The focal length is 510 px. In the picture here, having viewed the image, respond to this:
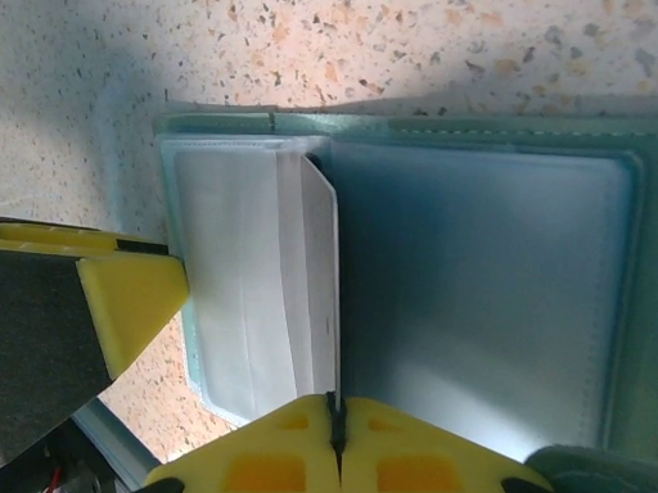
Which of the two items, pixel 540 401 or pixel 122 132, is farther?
pixel 122 132

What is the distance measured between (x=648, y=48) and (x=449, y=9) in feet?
0.119

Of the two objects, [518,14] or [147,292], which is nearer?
[518,14]

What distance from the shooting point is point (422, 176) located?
0.106m

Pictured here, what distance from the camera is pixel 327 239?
128 mm

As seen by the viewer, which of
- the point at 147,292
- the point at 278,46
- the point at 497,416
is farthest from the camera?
the point at 147,292

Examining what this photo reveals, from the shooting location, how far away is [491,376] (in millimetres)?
105

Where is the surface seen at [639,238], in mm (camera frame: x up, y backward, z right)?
(1, -80, 50)

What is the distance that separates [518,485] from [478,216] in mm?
52

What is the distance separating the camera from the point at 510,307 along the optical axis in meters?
0.098

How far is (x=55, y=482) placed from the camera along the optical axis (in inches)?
14.65

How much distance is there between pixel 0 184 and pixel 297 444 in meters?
0.365

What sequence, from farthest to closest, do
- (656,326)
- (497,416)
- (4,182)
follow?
(4,182) > (497,416) > (656,326)

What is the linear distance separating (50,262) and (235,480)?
89mm

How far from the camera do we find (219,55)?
0.484 ft

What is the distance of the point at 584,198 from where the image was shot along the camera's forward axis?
0.083 m

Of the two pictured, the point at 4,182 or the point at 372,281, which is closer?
the point at 372,281

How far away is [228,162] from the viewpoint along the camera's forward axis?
0.490ft

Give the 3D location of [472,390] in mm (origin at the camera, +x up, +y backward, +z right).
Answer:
(-31, -109, 31)

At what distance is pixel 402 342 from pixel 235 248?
2.52 inches

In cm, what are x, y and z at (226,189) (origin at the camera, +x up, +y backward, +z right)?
(1.8, -15.4, -3.1)

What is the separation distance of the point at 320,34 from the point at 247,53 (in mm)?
29

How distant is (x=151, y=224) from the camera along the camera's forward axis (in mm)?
204
